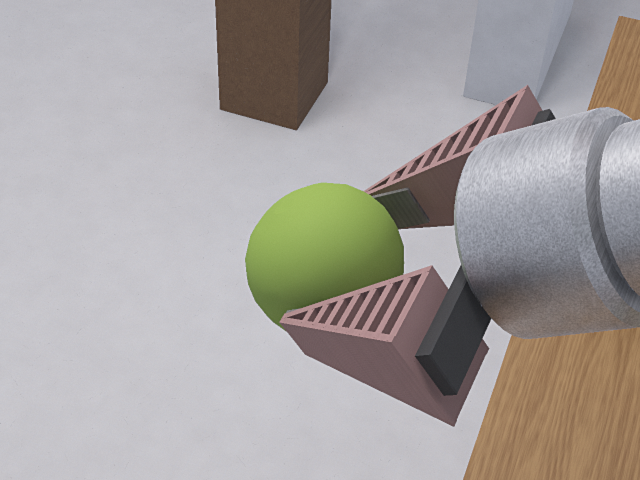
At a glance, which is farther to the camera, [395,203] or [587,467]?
[587,467]

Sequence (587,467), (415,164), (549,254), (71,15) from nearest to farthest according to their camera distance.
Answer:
(549,254) → (415,164) → (587,467) → (71,15)

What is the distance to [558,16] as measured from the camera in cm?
214.3

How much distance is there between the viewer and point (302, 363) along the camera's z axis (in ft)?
5.570

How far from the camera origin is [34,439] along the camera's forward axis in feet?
5.183

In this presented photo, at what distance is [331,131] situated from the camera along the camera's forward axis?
211.4 centimetres

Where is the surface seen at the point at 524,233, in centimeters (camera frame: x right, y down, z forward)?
(6.2, -0.2, 31.9)

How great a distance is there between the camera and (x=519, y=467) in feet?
2.143

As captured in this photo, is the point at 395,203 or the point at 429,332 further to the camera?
the point at 395,203

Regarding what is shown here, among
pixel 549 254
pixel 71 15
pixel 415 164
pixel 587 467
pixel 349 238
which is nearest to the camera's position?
pixel 549 254

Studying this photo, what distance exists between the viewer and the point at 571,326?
333 millimetres

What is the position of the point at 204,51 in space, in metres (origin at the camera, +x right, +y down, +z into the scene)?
(-0.250, -0.408, 2.293)

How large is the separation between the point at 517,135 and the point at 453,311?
6.0cm

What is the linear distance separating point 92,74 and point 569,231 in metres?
2.019

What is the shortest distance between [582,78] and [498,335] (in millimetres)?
769

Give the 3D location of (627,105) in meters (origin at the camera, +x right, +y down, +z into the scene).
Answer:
(0.266, -0.116, 0.916)

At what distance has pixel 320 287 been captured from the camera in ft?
1.271

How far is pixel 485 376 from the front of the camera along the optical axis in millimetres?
1691

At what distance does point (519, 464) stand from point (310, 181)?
4.534 ft

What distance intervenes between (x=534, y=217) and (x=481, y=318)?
0.044 meters

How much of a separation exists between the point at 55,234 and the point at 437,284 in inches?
64.04

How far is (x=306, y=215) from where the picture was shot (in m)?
0.394
